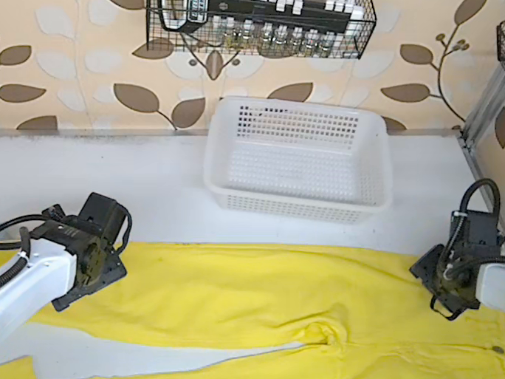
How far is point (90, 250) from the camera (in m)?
0.659
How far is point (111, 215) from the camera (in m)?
0.744
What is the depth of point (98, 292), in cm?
83.7
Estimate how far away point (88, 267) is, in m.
0.657
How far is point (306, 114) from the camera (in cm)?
114.4
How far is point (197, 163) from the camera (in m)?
1.036
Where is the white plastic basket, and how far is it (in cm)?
(282, 158), 118.2 cm
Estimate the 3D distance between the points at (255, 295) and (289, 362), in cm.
13.3
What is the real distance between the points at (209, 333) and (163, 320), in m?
0.083
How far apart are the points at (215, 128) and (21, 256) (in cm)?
61.7
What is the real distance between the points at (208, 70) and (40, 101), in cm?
37.5
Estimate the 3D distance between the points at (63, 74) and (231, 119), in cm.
36.8
